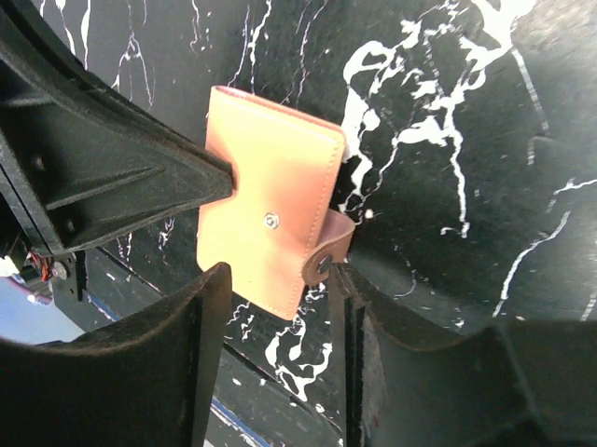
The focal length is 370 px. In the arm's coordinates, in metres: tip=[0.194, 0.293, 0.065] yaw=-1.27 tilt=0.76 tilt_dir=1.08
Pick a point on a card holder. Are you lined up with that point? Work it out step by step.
Card holder: pixel (278, 237)
Going straight down, the gripper lands at: (316, 243)
Gap right in the picture: about -0.021 m
Gap up in the picture: about -0.001 m
Picture right, in the arm's axes = (cos(yaw), sin(yaw)) = (cos(-1.27), sin(-1.27)) = (0.296, -0.955)
Picture up, in the arm's axes = (-sin(yaw), cos(yaw)) = (0.955, 0.296)
Move = gap right * picture right + gap up * picture up = -0.021 * (0.296, -0.955) + (-0.001) * (0.955, 0.296) = (-0.007, 0.020) m
New position = tip + move = (0.194, 0.293) + (-0.007, 0.020) = (0.187, 0.313) m
Distance to move = sqrt((-0.007)^2 + 0.020^2) = 0.021 m
Lined up (within 0.02 m)? 0.021 >= 0.02, so no
